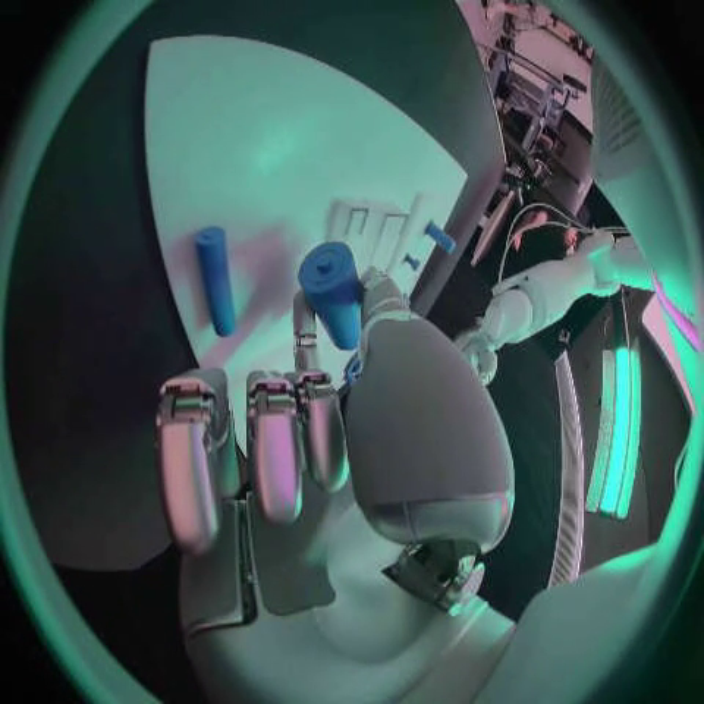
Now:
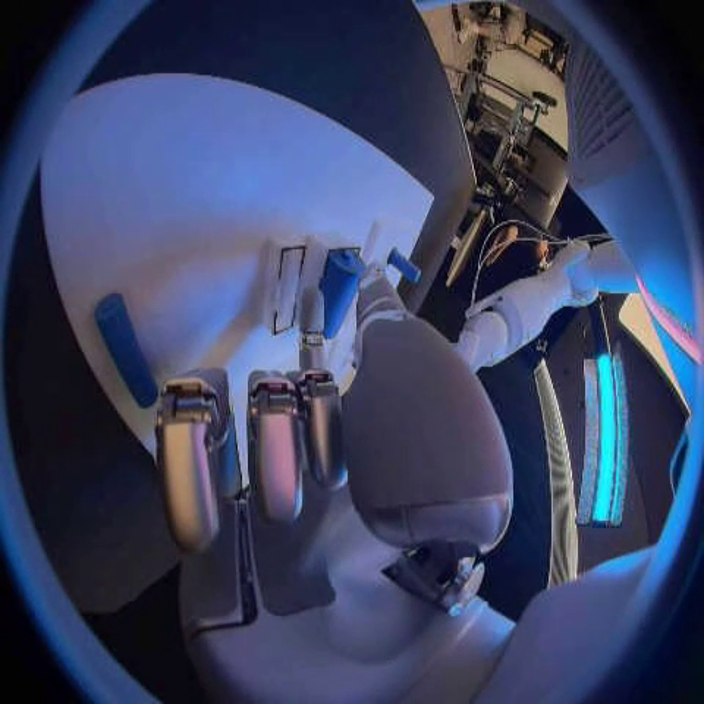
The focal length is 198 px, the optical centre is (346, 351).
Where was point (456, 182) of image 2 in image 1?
[487, 161]
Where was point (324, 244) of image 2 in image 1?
[383, 209]
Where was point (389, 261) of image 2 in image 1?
[426, 232]
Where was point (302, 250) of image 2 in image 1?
[365, 212]
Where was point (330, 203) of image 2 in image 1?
[385, 174]
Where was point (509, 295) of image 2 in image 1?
[535, 276]
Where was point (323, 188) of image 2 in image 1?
[381, 161]
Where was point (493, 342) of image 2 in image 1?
[518, 320]
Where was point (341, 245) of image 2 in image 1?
[394, 211]
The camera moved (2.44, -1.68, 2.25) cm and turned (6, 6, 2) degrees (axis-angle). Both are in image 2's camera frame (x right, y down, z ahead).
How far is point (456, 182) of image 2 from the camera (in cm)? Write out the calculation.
Same point in image 1: (487, 161)
Lens distortion: too large to triangulate
Depth by eye ≈ 31.3 cm
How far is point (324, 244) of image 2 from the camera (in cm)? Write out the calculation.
Same point in image 1: (383, 209)
Lens distortion: too large to triangulate
Depth by eye ≈ 12.5 cm
